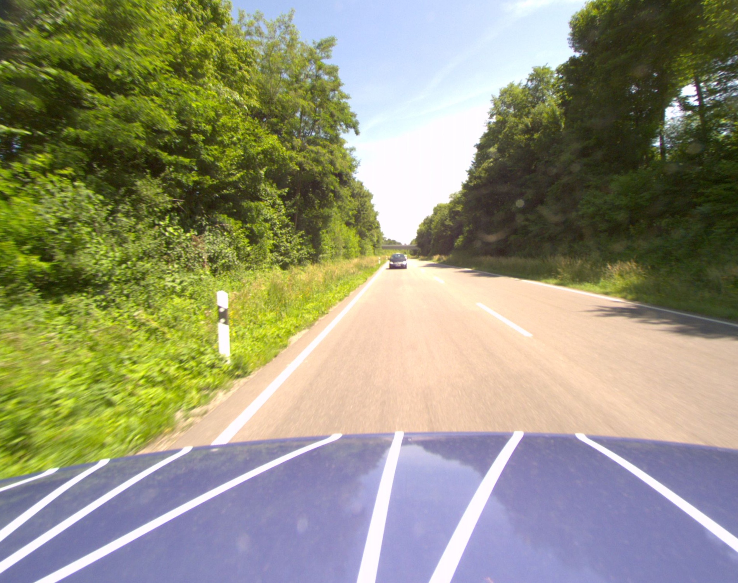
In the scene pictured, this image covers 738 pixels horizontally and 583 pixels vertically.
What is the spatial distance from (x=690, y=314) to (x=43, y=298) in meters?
13.3

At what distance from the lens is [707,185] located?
479 inches

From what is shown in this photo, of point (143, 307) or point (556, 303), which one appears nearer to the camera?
point (143, 307)

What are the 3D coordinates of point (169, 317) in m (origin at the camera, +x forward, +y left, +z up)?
(8.24, 4.30, -0.52)

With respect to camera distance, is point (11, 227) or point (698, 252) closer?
point (11, 227)

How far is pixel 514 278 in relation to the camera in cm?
1850

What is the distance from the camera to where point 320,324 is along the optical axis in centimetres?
922

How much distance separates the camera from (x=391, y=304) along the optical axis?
11.8m

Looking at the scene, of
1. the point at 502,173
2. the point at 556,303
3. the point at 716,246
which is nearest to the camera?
the point at 556,303

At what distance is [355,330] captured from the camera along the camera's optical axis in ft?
26.2

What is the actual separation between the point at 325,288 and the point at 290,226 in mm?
6021

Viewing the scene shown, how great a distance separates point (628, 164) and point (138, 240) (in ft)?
88.4

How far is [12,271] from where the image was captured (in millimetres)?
6128

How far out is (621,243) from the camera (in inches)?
666

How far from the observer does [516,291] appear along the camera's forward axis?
13.2 meters

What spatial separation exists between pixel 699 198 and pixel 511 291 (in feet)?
28.5

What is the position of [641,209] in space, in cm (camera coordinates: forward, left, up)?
(1592, -1350, 402)

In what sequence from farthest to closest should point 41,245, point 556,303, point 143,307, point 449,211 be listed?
point 449,211, point 556,303, point 143,307, point 41,245

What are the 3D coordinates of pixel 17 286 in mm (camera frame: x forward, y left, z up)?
(6210, 5566, 123)

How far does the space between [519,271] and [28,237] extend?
21.6 meters

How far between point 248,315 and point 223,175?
5687 mm

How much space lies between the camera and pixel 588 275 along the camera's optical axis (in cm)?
1469

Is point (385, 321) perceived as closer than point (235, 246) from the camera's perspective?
Yes
